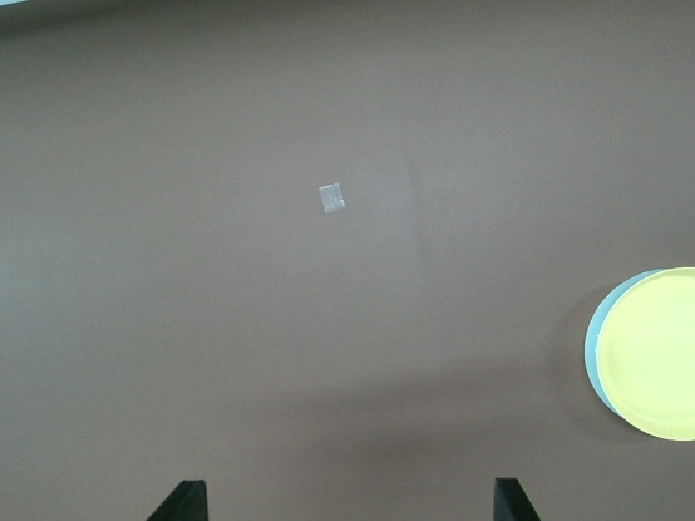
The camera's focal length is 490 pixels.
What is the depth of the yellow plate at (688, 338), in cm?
53.6
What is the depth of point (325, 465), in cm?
57.6
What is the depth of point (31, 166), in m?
0.568
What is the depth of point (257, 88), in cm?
54.3
